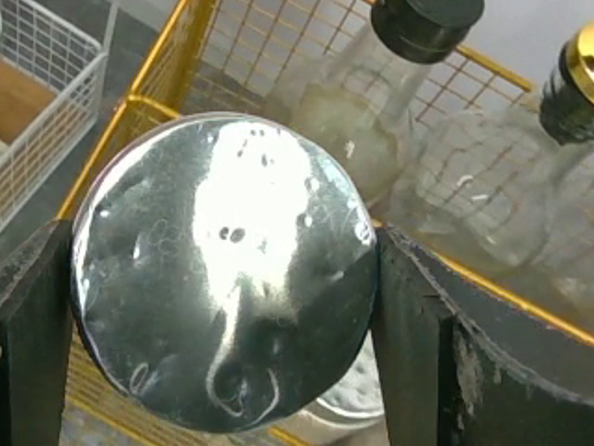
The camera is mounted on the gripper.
Operator: How much distance separates the camera from the silver-lidded jar at pixel column 223, row 246?
Robot: 5.0 in
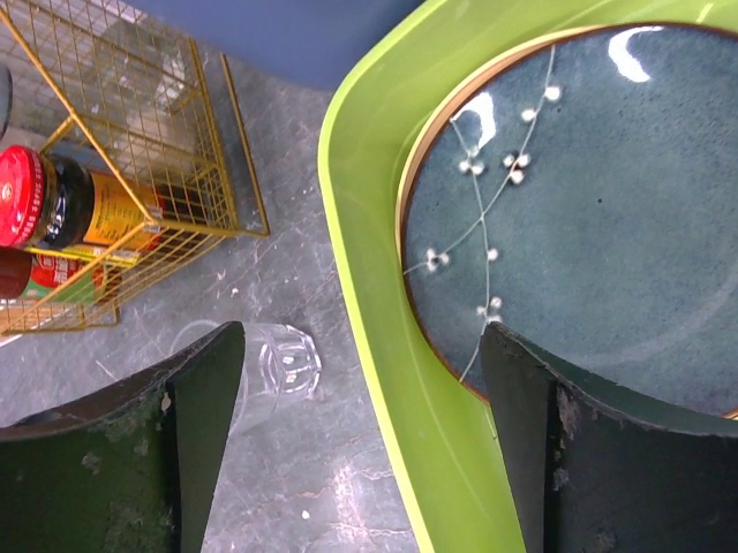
Operator: How much distance separates the camera from the dark blue plate at pixel column 577, row 207?
Robot: 9.8 in
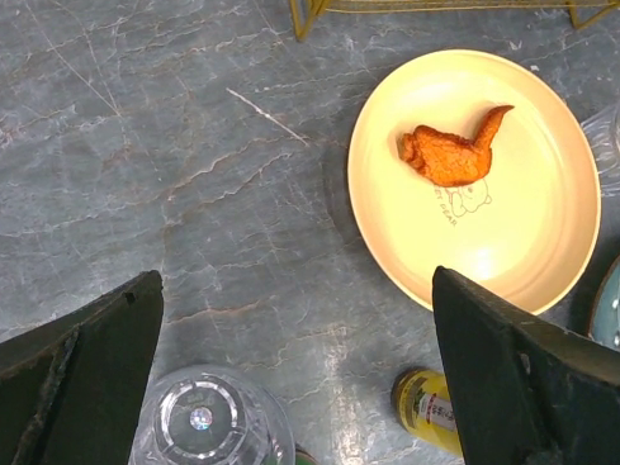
Operator: How much distance separates the camera from the yellow plate at pixel column 498, row 238?
Robot: 14.7 in
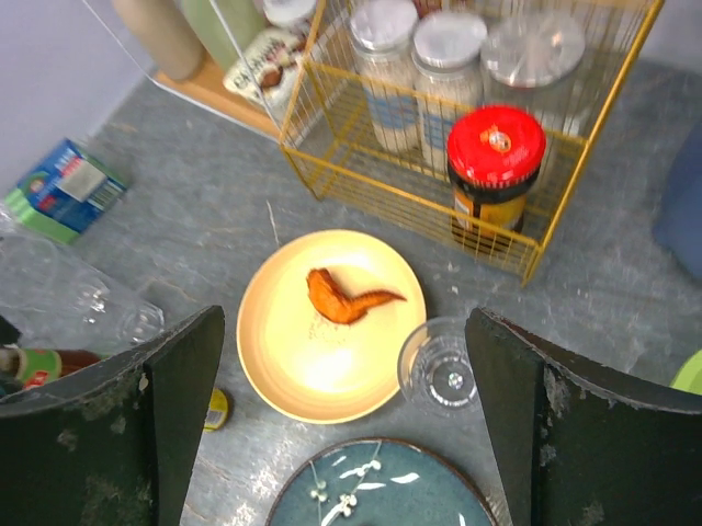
Operator: How much distance separates the camera from the yellow plate at pixel column 296, row 367?
Robot: 17.7 in
